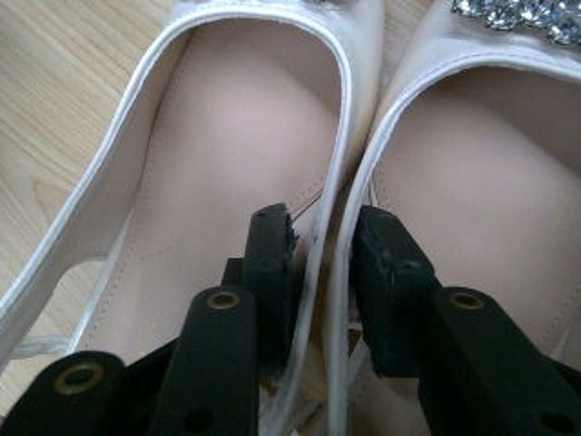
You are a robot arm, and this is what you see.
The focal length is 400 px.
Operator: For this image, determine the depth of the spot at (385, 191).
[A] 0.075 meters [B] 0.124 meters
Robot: B
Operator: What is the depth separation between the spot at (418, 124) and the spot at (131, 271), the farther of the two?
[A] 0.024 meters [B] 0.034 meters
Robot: B
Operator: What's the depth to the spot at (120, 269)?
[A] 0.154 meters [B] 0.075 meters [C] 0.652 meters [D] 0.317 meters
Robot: A
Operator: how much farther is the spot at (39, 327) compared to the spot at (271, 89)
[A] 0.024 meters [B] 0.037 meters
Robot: B
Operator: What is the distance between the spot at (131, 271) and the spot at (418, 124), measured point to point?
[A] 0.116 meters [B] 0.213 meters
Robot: A
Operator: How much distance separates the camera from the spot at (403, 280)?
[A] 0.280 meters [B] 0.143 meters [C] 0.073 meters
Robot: C
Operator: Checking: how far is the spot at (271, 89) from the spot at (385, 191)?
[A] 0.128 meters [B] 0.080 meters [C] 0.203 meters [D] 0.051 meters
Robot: D
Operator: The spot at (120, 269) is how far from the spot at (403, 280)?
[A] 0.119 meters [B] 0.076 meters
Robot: A
